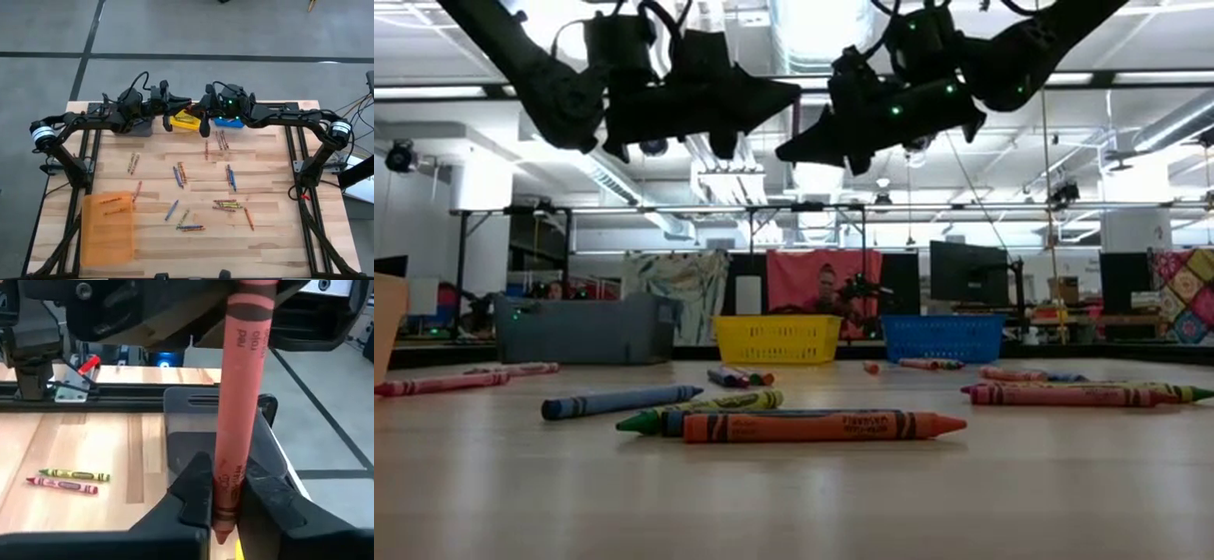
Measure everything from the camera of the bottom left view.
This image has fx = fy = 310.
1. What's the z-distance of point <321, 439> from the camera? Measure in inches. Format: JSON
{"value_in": 77.3}
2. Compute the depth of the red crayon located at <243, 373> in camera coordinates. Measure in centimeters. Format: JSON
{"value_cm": 7.0}
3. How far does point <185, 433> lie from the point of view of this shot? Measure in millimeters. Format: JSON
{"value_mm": 460}
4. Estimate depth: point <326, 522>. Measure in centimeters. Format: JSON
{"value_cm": 6.1}
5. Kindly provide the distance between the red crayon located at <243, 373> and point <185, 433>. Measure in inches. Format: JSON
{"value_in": 15.4}
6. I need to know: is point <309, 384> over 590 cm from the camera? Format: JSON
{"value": false}
